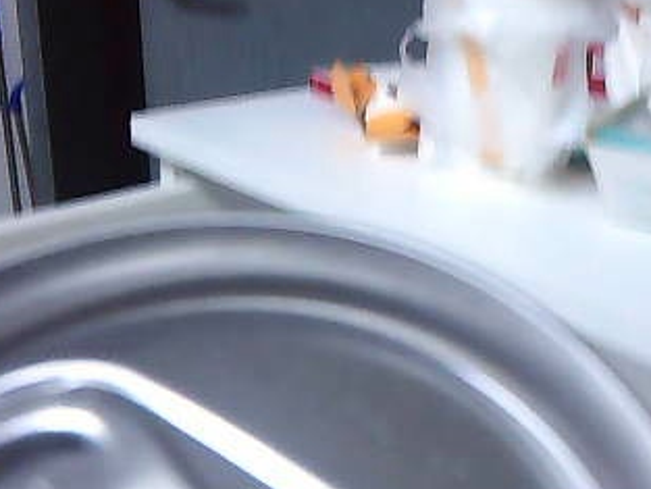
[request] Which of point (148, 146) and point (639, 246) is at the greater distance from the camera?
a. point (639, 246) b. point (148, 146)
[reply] b. point (148, 146)
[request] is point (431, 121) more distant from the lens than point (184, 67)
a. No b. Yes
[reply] a. No
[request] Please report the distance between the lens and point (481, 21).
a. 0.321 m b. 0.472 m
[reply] b. 0.472 m
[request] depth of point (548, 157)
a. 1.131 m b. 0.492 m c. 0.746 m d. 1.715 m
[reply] b. 0.492 m
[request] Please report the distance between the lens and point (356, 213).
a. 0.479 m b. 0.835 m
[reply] a. 0.479 m
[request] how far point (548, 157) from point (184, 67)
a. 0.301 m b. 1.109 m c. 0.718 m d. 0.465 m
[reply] b. 1.109 m
